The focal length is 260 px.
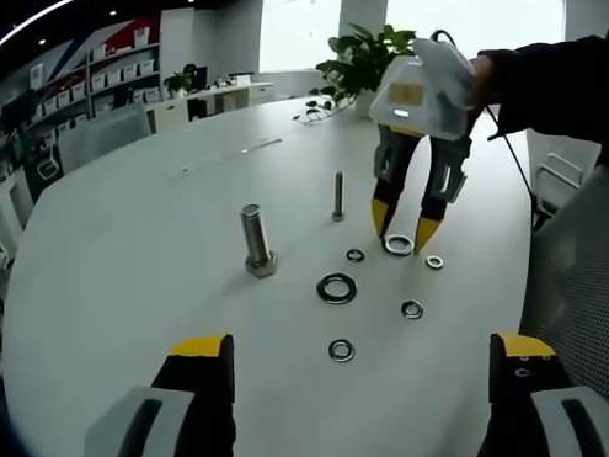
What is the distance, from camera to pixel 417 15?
1.774 meters

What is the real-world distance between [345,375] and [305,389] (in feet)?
0.100

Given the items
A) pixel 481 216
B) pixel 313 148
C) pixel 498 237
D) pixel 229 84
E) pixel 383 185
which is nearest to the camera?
pixel 383 185

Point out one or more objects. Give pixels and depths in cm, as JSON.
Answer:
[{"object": "thin small bolt", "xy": [337, 196], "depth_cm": 30.8}, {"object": "large bolt", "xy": [256, 242], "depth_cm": 23.6}]

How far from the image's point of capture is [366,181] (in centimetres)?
41.8

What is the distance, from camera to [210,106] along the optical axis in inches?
109.08

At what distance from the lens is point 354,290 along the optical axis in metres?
0.230

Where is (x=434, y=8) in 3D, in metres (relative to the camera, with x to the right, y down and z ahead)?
(1.133, -2.181, 1.610)

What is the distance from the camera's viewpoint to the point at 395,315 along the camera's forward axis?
0.663 ft

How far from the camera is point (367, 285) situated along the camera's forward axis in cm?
23.4

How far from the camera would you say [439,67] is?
125 millimetres

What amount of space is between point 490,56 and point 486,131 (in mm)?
947

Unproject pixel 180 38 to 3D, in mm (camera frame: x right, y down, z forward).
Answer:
(-2600, -3510, 3581)

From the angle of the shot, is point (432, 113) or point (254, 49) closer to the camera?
point (432, 113)

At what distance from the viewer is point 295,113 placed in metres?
0.934

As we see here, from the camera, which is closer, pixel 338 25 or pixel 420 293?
pixel 420 293

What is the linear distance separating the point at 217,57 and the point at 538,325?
5.814 metres

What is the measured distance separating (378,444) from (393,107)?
0.226m
